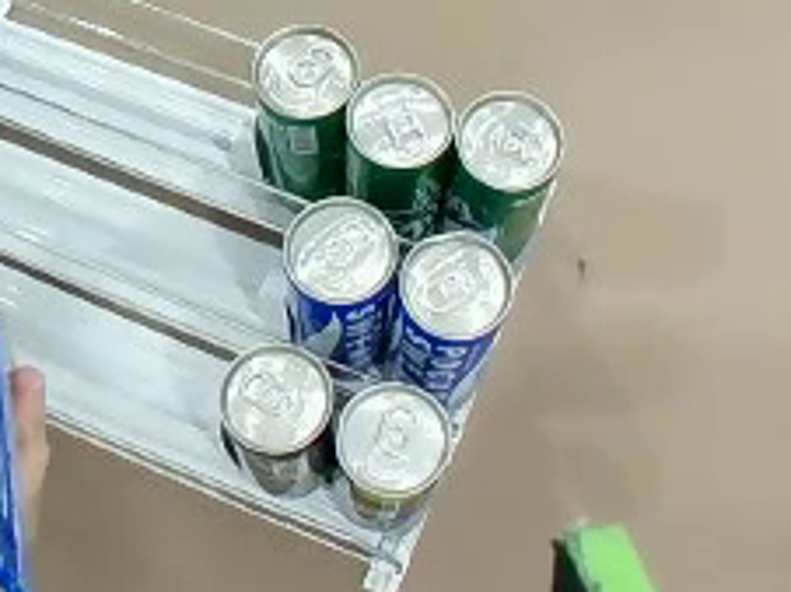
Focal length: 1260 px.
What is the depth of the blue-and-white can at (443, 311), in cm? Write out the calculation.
True size ≈ 4.7 cm
Edges: (399, 292), (494, 335)
Size in pixels = √((494 - 399)² + (335 - 292)²) = 104 px
Distance from the camera = focal length · true size / size in pixels = 1260 · 4.7 / 104 = 56.9 cm
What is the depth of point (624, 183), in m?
0.723
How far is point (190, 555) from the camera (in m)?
0.653
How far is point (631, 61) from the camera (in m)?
0.756
